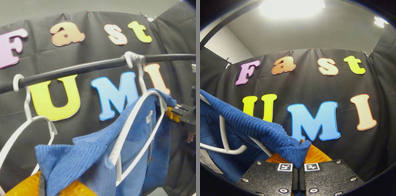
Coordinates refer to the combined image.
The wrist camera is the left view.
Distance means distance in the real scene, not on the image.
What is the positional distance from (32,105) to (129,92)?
0.69 meters

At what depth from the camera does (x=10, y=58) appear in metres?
0.68

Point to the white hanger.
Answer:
(136, 129)

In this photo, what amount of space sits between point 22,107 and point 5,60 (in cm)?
39.4

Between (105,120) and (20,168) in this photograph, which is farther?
(105,120)

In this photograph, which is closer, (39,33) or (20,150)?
(20,150)

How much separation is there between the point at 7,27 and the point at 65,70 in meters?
0.94

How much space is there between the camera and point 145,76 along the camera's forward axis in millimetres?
1006

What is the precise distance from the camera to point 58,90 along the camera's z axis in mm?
764

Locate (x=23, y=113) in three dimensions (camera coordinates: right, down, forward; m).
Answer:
(-0.422, 0.098, 0.642)

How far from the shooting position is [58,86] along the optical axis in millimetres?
767

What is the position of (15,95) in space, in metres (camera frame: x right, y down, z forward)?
(-0.479, -0.025, 0.649)

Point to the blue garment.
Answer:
(90,157)

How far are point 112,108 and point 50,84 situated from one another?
0.45 metres

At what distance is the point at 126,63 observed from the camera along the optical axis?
23.6 cm

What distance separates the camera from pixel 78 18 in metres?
0.86

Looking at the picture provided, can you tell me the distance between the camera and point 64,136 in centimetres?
73.0

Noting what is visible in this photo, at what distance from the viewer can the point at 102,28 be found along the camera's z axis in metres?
0.93
